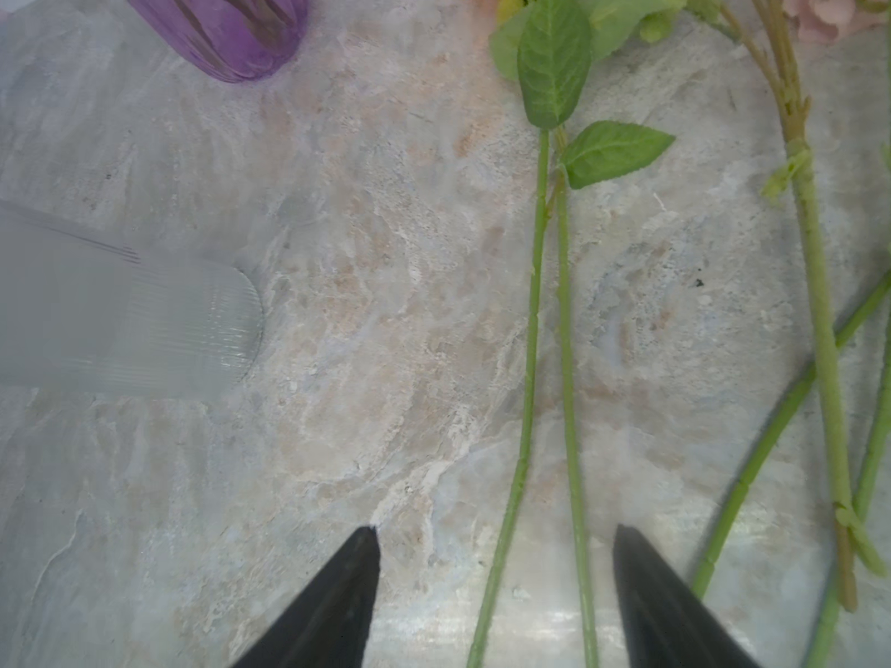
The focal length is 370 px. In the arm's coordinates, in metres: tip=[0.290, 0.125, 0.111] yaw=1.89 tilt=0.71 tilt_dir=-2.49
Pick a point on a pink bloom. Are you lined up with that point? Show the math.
Pink bloom: pixel (830, 26)
Spot straight below the gripper: (545, 480)
Error right in the picture ≈ 0.146 m
Error up in the picture ≈ 0.203 m
Picture right, in the arm's axes = (cos(yaw), sin(yaw)) = (cos(1.89), sin(1.89)) = (-0.314, 0.949)
Picture up, in the arm's axes = (-sin(yaw), cos(yaw)) = (-0.949, -0.314)
Move = error right × picture right + error up × picture up = 0.146 × (-0.314, 0.949) + 0.203 × (-0.949, -0.314) = (-0.238, 0.075) m
New position = tip + move = (0.290, 0.125) + (-0.238, 0.075) = (0.052, 0.200) m
Length of the move = √((-0.238)² + 0.075²) = 0.250 m
Lined up (within 0.02 m)? 0.250 ≥ 0.02, so no
